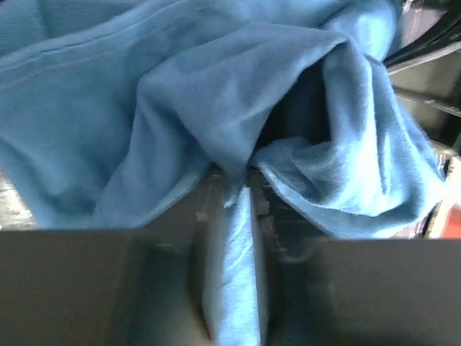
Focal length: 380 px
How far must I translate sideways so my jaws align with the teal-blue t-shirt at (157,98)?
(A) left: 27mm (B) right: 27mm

A

